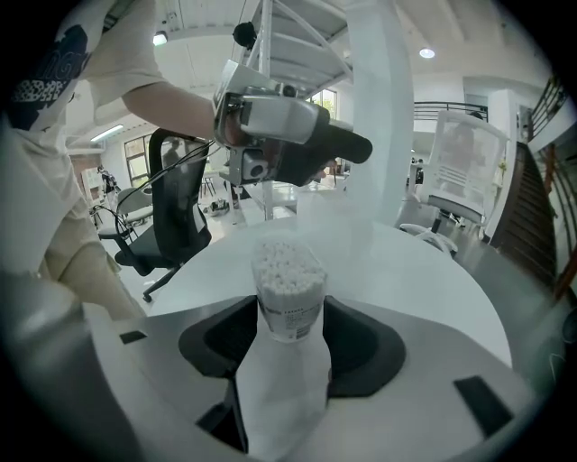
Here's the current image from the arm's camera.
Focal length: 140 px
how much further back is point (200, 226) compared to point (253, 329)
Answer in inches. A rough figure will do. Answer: ~25 in
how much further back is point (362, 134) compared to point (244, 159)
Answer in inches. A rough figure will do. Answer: ~14 in
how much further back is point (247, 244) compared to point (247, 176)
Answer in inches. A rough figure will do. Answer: ~3 in
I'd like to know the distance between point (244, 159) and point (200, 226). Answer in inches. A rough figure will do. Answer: ~30 in
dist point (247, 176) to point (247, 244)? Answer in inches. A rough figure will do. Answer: ~5 in
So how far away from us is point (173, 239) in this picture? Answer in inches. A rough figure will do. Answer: ~23 in
